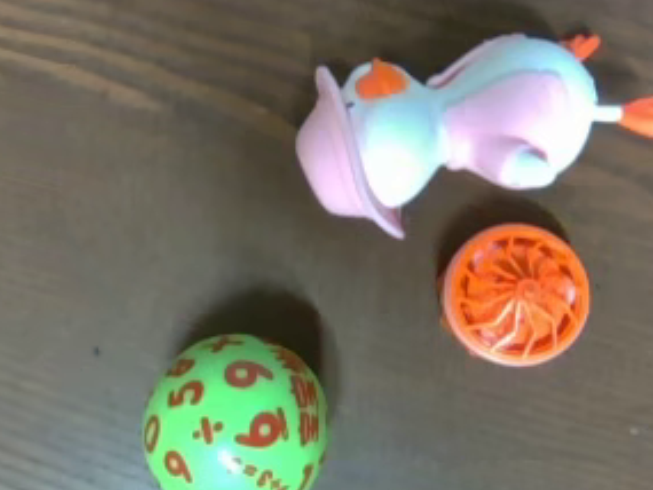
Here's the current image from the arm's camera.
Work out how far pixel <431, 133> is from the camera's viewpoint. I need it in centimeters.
27.3
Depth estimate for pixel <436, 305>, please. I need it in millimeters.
307
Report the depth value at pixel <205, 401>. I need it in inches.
9.2
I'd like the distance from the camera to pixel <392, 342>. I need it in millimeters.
304
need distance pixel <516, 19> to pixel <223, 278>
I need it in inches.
6.3
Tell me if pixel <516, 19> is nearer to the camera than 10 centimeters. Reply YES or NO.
NO.
